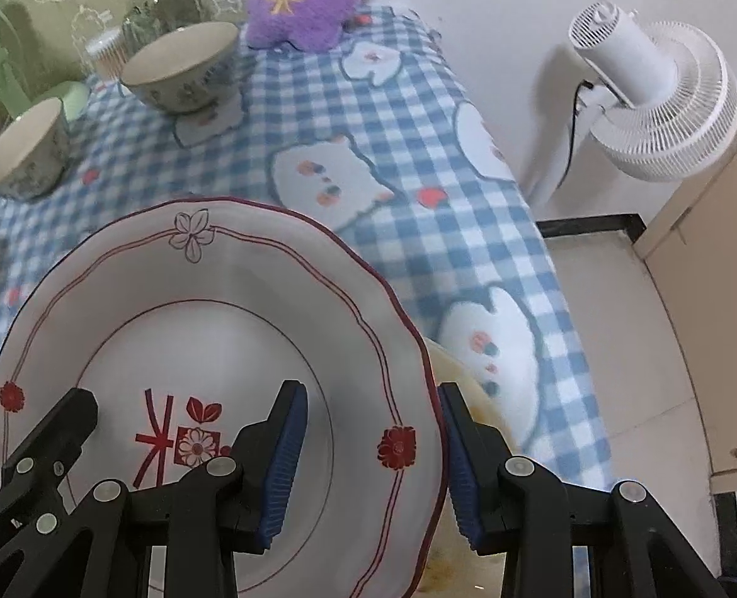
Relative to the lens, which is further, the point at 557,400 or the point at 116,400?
the point at 557,400

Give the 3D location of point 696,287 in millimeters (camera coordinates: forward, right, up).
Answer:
(864, 992, 32)

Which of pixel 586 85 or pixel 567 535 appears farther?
pixel 586 85

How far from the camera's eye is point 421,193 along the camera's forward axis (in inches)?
10.94

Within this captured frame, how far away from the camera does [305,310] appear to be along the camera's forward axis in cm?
12.8

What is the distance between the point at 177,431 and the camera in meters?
0.124

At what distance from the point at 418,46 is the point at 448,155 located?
194mm

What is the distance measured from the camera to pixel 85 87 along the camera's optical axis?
0.380 metres

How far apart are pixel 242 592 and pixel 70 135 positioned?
50.3 centimetres

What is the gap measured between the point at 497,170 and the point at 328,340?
0.753 ft

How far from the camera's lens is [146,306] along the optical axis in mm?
139

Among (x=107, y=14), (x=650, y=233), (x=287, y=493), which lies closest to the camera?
(x=287, y=493)

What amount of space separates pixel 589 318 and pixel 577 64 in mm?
725

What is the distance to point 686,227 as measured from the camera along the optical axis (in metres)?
0.857

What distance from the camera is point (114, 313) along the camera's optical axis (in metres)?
0.134

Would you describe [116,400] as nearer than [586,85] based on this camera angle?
Yes

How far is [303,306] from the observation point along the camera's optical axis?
128mm

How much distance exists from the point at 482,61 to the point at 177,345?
2.114 ft

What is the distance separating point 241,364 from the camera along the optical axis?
134mm

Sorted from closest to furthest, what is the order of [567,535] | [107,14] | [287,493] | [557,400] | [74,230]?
[567,535] < [287,493] < [557,400] < [74,230] < [107,14]

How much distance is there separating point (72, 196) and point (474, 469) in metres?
0.407

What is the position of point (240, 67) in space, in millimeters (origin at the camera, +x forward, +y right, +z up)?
(367, -145, 262)

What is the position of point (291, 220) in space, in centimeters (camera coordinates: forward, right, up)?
(12.9, -2.6, 2.7)
